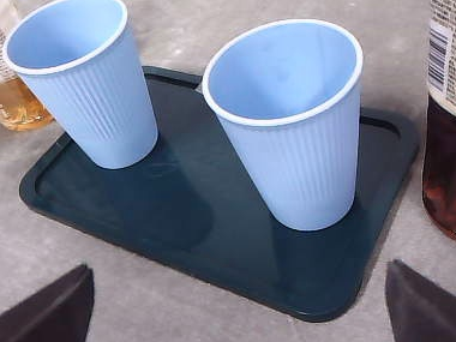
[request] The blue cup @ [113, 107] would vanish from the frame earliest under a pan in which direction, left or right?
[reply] right
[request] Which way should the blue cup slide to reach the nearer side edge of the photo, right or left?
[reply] left
